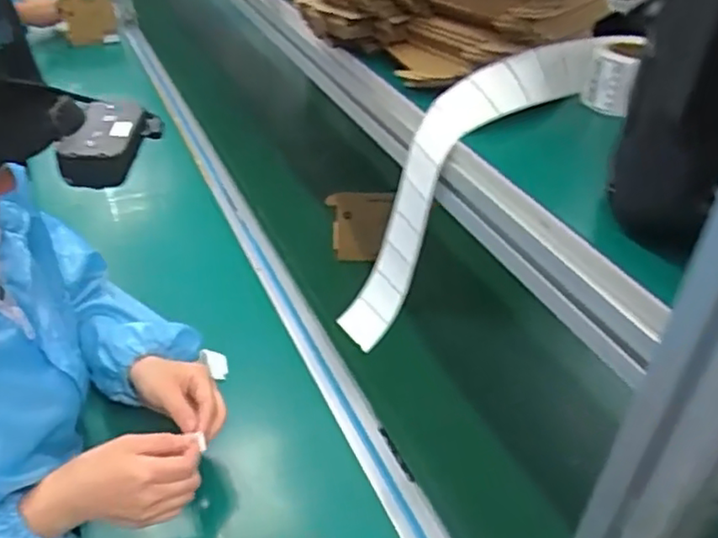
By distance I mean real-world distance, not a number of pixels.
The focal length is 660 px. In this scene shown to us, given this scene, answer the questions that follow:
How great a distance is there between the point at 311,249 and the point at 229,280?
327 mm

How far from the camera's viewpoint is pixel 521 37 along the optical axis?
49.0 cm

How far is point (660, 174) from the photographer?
0.350 meters

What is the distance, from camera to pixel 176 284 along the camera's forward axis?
133.1 cm

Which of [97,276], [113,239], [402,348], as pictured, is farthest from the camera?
[113,239]

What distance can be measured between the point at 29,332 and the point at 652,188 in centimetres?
56.6

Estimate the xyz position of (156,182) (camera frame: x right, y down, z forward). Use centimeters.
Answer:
(-41.4, -17.7, 134.6)

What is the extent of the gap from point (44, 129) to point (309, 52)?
32.7 centimetres

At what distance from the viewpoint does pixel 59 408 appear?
25.36 inches

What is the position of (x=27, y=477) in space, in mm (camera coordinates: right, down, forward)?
(-294, 185, 582)

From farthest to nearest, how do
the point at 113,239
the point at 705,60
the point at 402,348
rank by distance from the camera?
1. the point at 113,239
2. the point at 402,348
3. the point at 705,60

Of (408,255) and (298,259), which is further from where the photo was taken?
(298,259)

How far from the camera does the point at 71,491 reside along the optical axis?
58.5cm

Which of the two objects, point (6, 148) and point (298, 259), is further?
point (298, 259)

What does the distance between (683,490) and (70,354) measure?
58.5cm

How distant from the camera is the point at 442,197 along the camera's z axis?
20.05 inches

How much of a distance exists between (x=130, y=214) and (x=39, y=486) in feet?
2.506

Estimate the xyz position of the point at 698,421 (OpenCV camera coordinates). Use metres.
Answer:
(0.149, 0.067, 0.288)

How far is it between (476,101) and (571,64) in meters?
0.089

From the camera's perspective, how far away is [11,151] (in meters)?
0.443

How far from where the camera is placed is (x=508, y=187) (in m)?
0.449

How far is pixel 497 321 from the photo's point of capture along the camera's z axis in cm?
93.8

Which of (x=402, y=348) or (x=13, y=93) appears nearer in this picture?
(x=13, y=93)
